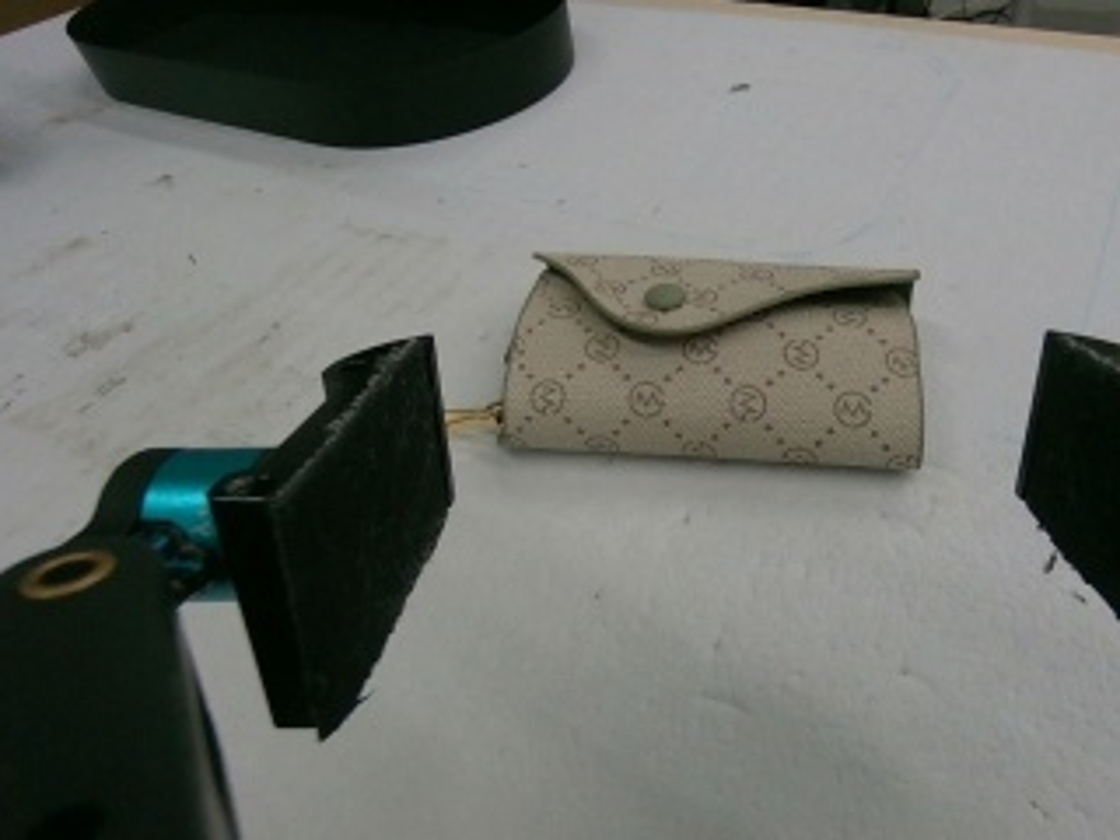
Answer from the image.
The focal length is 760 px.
How far are the snap button seen at 666,295 and the beige monogrammed key pouch seen at 684,358 from each other? No need to be exact.
17 mm
What's your best estimate of how long the beige monogrammed key pouch is?
a. 33 mm
b. 98 mm
c. 57 mm
d. 19 mm
b
